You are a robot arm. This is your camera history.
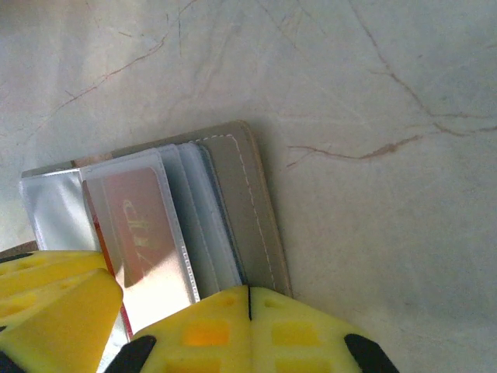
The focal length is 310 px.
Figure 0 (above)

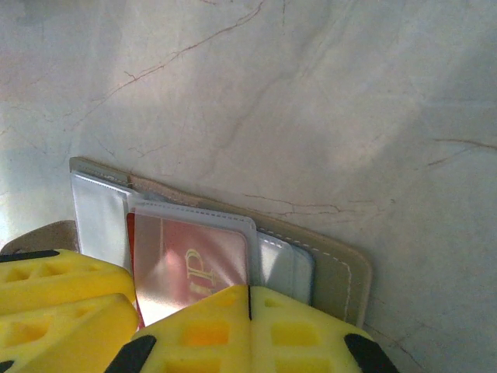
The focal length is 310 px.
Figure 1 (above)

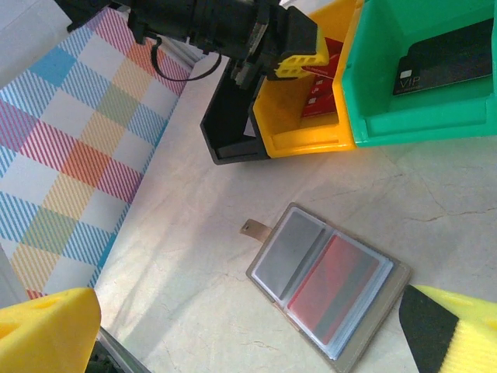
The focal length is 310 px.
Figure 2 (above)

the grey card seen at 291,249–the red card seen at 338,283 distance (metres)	0.068
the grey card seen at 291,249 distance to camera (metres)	0.329
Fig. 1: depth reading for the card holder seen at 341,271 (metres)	0.077
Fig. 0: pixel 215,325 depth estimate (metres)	0.071
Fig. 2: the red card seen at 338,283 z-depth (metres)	0.272
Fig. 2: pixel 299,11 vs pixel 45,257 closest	pixel 299,11
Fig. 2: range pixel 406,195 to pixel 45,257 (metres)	0.742
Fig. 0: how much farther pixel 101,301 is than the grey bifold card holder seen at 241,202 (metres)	0.021
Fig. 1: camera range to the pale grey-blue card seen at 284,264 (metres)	0.084
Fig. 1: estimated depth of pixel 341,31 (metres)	0.067
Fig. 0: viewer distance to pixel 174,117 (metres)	0.099
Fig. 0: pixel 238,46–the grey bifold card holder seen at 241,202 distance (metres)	0.042
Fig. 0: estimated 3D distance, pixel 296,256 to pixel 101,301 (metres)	0.072
